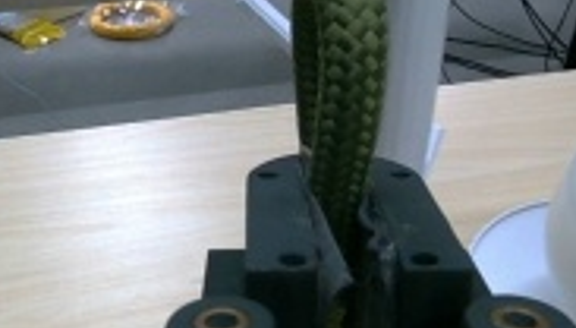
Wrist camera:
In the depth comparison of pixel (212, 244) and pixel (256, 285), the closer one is pixel (256, 285).
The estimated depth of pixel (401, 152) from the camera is 19.5 cm.
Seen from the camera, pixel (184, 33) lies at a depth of 224.9 cm.
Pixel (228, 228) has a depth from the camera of 37.6 cm.
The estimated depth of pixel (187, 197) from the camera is 39.9 cm.
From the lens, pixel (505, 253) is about 34.0 cm away.
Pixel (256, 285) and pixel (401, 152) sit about 12.4 cm from each other.
